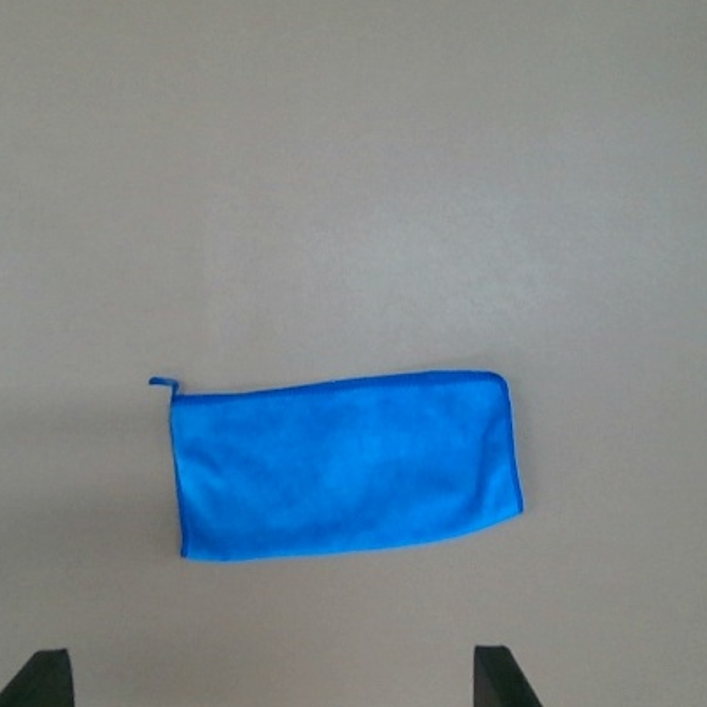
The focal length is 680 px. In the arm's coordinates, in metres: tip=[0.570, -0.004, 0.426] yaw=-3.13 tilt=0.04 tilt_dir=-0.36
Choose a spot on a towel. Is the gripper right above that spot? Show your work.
Towel: pixel (349, 464)
Spot straight below the gripper: (319, 430)
Gap right in the picture ≈ 0.026 m
Gap up in the picture ≈ -0.029 m
Picture right, in the arm's axes = (cos(yaw), sin(yaw)) = (cos(-3.13), sin(-3.13)) = (-1.000, -0.012)
Picture up, in the arm's axes = (-sin(yaw), cos(yaw)) = (0.012, -1.000)
Move = gap right * picture right + gap up * picture up = 0.026 * (-1.000, -0.012) + (-0.029) * (0.012, -1.000) = (-0.026, 0.029) m
Goal = tip + move = (0.570, -0.004) + (-0.026, 0.029) = (0.544, 0.025) m
Distance to move = sqrt((-0.026)^2 + 0.029^2) = 0.039 m
Lined up (within 0.02 m)? 0.039 >= 0.02, so no
